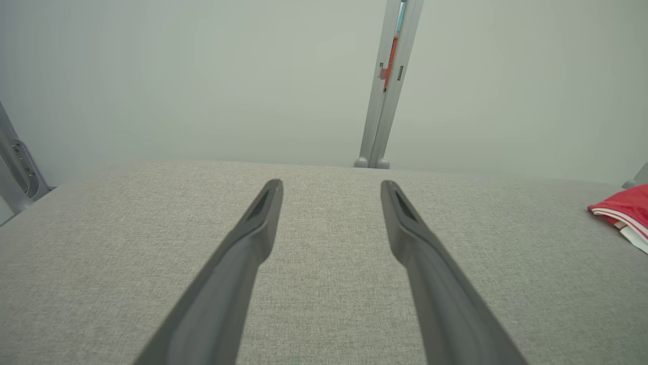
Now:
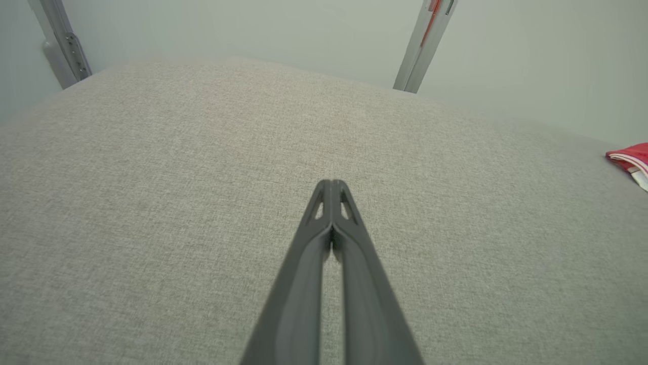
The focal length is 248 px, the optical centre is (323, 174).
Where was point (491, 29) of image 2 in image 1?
[441, 92]
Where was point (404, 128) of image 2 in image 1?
[369, 243]
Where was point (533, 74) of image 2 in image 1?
[491, 125]
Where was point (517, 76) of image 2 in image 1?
[475, 129]
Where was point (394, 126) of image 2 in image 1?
[358, 243]
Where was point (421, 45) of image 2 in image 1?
[378, 115]
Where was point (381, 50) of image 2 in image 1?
[341, 124]
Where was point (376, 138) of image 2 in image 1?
[339, 269]
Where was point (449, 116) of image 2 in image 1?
[418, 207]
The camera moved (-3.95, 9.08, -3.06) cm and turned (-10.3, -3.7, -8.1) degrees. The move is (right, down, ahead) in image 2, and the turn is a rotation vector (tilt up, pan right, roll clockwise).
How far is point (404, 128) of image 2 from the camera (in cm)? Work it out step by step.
Same point in image 1: (369, 243)
Lens distortion: small
Corrected for the turn = (369, 243) rotated by (10.3, 3.7, 8.1) degrees = (377, 204)
Parallax in y = 204 - 128 = 76 px
Pixels from centre = 204 - 174 = 30 px
Depth = (focal length × move down - pixels from centre × move ahead) / parallax = (248 × 9.08 - 30 × (-3.06)) / 76 = (2251.84 - (-91.8)) / 76 = 2343.64 / 76 = 30.8 cm
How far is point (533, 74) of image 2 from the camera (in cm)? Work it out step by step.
Same point in image 1: (491, 125)
Lens distortion: too large to triangulate
Estimated depth ≈ 66.3 cm
